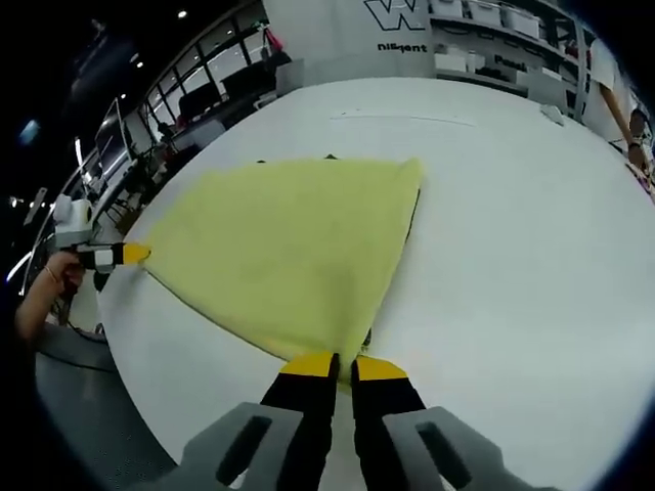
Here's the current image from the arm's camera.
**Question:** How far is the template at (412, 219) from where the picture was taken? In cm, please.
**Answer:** ~17.2 cm

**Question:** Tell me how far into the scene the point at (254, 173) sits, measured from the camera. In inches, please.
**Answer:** ~10.6 in

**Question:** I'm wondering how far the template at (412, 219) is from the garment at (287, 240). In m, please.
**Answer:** ~0.106 m

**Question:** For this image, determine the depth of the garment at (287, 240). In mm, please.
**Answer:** ~175 mm

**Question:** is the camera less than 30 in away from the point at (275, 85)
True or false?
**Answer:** false

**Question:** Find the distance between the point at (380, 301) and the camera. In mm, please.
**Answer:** ~129 mm

